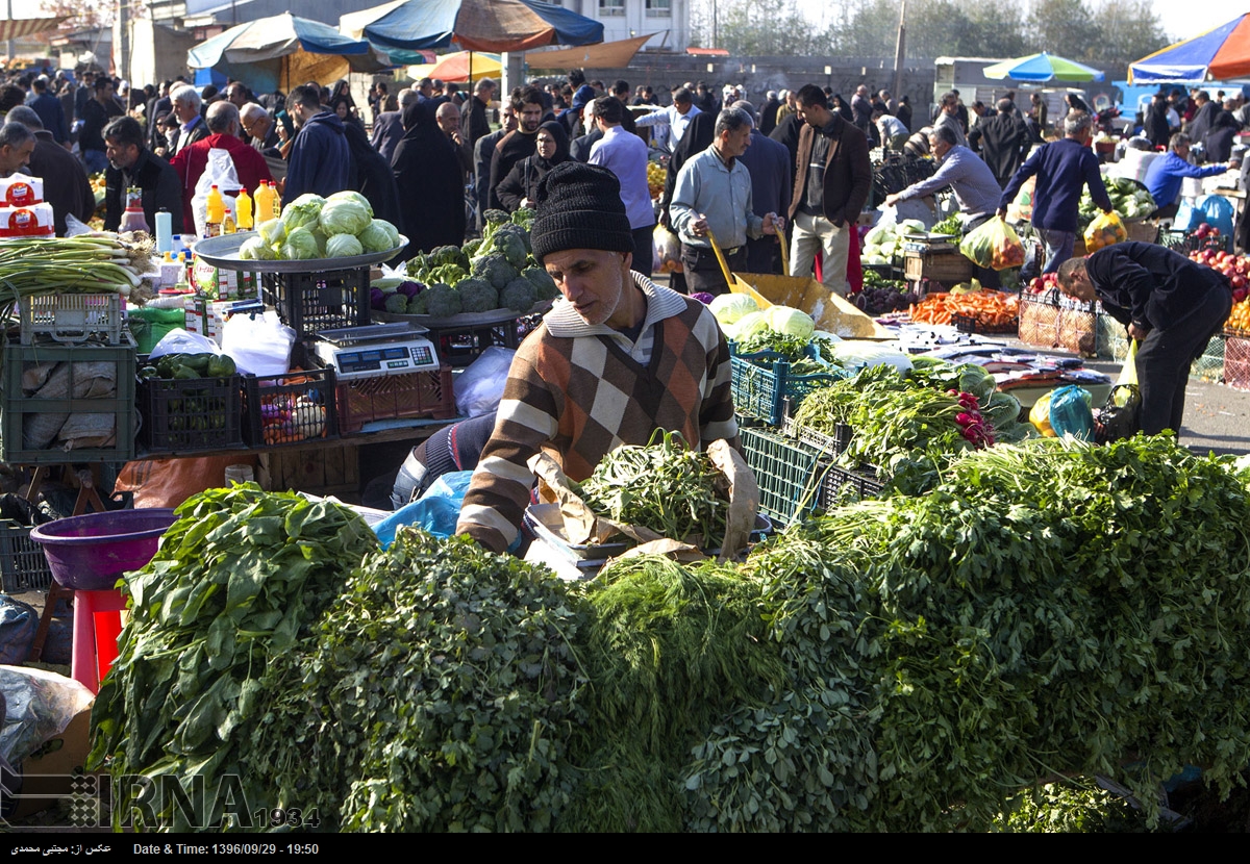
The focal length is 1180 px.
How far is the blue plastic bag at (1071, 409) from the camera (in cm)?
608.6
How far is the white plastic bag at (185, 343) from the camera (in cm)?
505.9
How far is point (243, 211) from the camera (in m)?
7.199
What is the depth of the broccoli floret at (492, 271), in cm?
634.0
